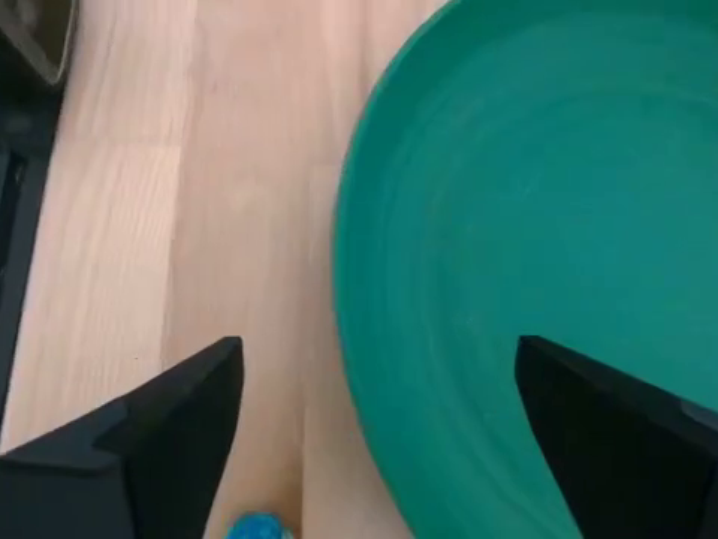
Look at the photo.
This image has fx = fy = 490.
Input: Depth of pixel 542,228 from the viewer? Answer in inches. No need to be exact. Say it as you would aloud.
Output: Seven inches.
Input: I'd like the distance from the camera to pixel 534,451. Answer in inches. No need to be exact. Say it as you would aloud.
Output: Six inches.
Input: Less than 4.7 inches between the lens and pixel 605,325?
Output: No.
